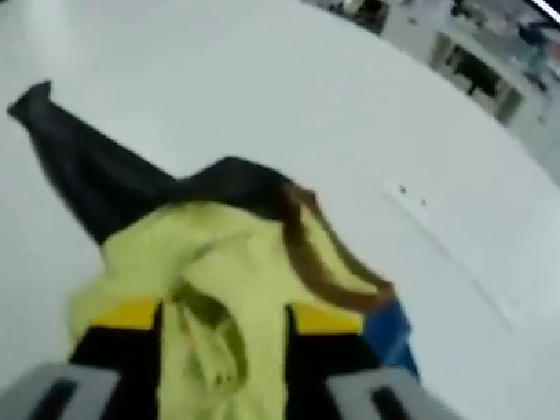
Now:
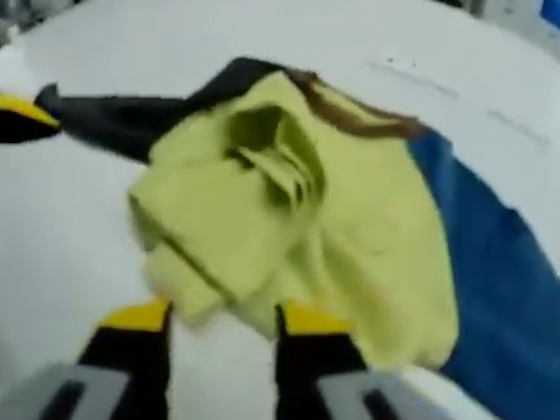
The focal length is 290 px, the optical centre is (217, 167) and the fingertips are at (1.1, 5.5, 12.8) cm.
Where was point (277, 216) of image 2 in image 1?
[195, 388]
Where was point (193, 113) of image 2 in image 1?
[162, 207]
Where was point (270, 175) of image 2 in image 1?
[197, 357]
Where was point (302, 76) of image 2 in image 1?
[295, 197]
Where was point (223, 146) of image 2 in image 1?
[172, 286]
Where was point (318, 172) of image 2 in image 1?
[243, 368]
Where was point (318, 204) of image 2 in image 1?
[234, 391]
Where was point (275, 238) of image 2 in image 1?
[185, 403]
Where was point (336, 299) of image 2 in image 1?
out of view
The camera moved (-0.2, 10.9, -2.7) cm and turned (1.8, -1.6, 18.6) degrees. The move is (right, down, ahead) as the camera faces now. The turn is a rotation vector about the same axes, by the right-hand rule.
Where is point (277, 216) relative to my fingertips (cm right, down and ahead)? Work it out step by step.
Match in image 1: (195, 388)
Lens distortion: too large to triangulate
Depth by eye ≈ 16.7 cm
Right of the camera ≈ 3.6 cm
Down from the camera ≈ 2.9 cm
From the fingertips = (right, down, depth) − fingertips = (3.6, 2.9, 16.7) − (1.1, 5.5, 12.8) = (2.5, -2.6, 3.9) cm
Between the fingers? no
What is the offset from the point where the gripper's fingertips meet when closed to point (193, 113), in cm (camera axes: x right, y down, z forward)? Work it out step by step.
Match in image 1: (162, 207)
Lens distortion: small
Without the rotation = (162, 207) rotated by (-1.8, 1.6, -18.6) degrees = (187, 230)
Disparity in y = 230 − 113 = 117 px
Pixels from centre = 230 − 167 = 63 px
Depth = (focal length × move down − pixels from centre × move ahead) / disparity = (290 × 10.9 − 63 × (-2.7)) / 117 = (3161 − (-170.1)) / 117 = 3331.1 / 117 = 28.5 cm
Right of the camera = (x − centre x) × depth / focal length = (193 − 217) × 28.5 / 290 = -2.4 cm
Down from the camera = (y − centre y) × depth / focal length = (113 − 167) × 28.5 / 290 = -5.3 cm
From the fingertips = (right, down, depth) − fingertips = (-2.4, -5.3, 28.5) − (1.1, 5.5, 12.8) = (-3.5, -10.8, 15.7) cm
Between the fingers? no
